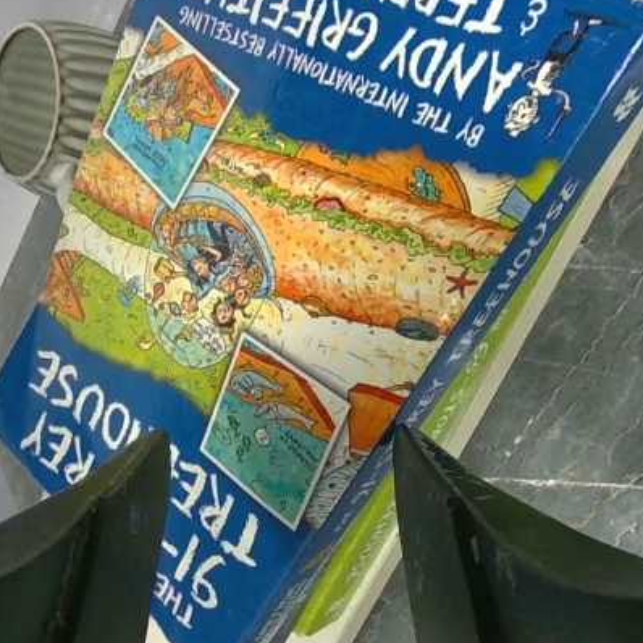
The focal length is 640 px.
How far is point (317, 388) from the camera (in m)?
0.156
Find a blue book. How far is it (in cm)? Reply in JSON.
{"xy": [294, 220], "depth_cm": 15.6}
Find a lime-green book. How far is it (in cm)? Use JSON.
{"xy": [351, 572], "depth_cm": 21.3}
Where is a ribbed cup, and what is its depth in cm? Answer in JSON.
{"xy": [55, 99], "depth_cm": 32.7}
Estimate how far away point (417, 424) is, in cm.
16.2
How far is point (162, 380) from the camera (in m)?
0.189
